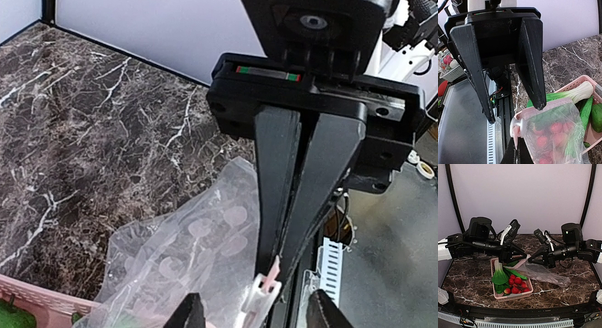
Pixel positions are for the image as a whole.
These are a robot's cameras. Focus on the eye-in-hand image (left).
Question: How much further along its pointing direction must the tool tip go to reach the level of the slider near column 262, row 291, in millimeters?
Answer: 15

